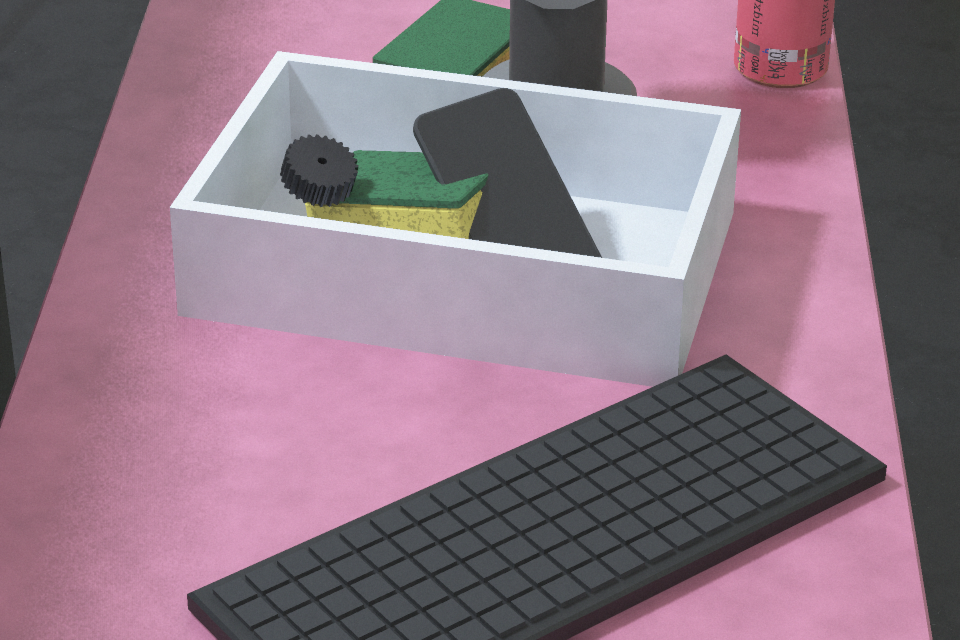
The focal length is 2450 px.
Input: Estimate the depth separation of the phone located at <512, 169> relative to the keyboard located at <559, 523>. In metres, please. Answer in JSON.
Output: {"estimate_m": 0.21}
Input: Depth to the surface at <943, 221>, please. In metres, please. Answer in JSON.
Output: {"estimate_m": 2.84}
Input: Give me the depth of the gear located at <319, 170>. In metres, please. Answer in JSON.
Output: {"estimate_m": 1.45}
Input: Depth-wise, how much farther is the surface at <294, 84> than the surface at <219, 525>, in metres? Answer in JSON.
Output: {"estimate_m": 0.28}
